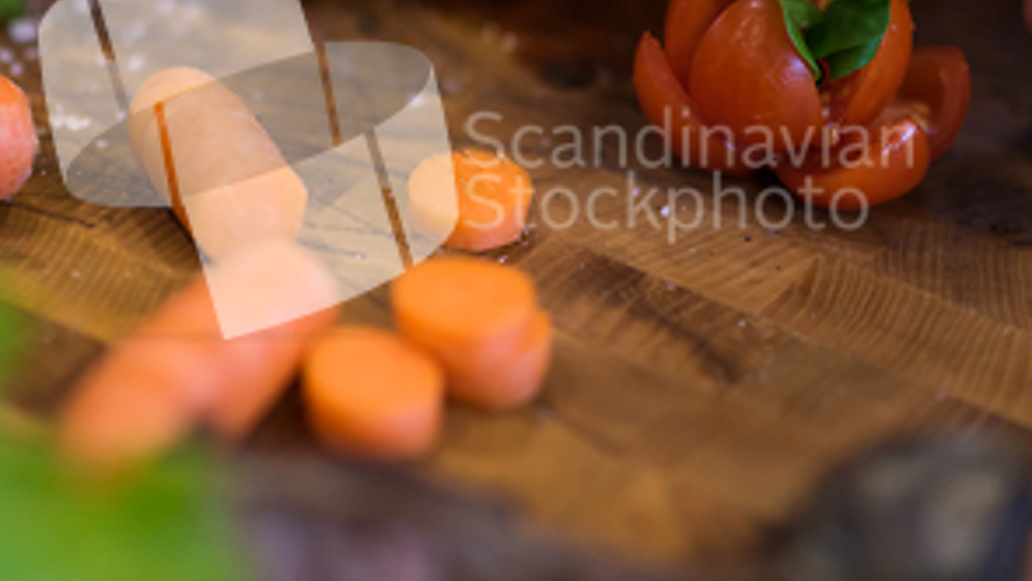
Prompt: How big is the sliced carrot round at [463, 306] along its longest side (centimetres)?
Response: 2.6 centimetres

